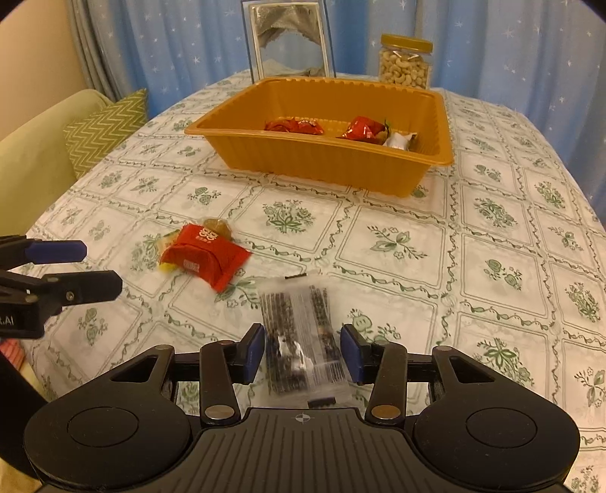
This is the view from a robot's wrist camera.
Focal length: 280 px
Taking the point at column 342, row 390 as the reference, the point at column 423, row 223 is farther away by 117 millimetres.
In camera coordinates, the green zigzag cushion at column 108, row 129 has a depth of 767 millimetres.
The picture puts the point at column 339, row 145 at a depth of 219 millimetres.
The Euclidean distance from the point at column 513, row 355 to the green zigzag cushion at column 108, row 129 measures 1185 millimetres.
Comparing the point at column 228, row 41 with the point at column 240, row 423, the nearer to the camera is the point at column 240, row 423.
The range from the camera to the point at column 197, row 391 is 152 millimetres.
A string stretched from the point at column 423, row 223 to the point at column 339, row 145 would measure 103 millimetres.
